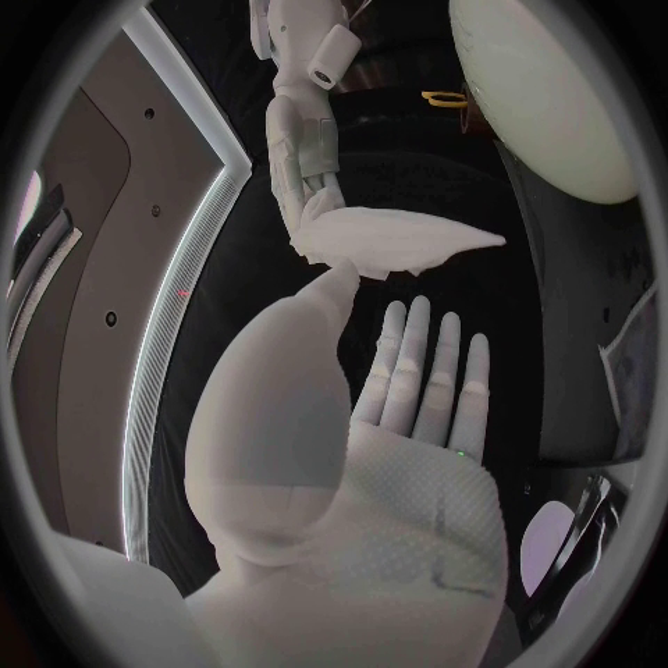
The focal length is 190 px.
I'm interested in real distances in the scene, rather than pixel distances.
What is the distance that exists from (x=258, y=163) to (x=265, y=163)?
118mm

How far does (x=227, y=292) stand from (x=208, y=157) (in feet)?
2.824

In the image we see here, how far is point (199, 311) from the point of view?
3.365 ft

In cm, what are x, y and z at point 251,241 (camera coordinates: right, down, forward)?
(-49.4, -43.7, 97.8)

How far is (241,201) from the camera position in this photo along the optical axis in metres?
1.182

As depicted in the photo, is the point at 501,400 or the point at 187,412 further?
the point at 187,412

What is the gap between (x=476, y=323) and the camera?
0.484 meters

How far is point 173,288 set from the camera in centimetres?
96.5

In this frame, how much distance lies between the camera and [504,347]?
43.3 centimetres

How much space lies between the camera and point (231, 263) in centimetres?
100.3

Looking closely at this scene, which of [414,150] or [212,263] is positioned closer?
[414,150]

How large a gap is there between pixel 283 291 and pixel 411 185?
26.54 inches

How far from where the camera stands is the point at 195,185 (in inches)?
36.14

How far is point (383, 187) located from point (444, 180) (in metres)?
0.278

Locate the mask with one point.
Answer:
(395, 241)

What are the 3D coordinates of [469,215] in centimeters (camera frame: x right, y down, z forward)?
(51.5, -37.3, 56.4)

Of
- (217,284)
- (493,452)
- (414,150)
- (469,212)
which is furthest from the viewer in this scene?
(217,284)

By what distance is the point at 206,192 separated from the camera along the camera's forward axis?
1005 mm
